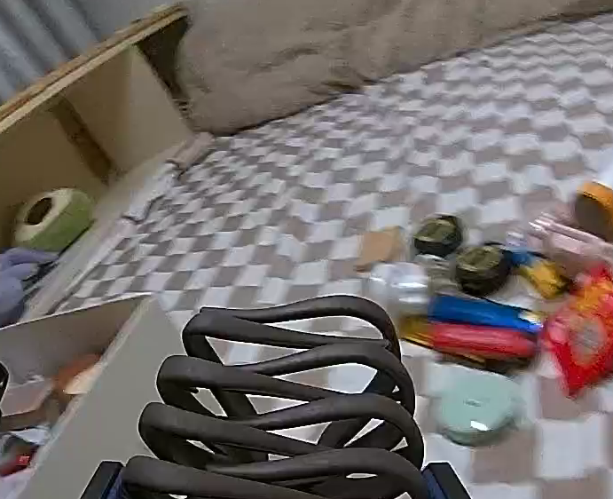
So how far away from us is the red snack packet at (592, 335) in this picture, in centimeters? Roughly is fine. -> Roughly 28 cm.
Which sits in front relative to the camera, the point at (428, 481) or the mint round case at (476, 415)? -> Pretty sure it's the point at (428, 481).
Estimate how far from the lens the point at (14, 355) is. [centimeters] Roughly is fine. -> About 50 cm from the camera.
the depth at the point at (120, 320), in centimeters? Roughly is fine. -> Depth: 41 cm.
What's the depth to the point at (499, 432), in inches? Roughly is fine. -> Estimated at 11 in.
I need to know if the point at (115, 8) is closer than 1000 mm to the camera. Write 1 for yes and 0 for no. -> 0
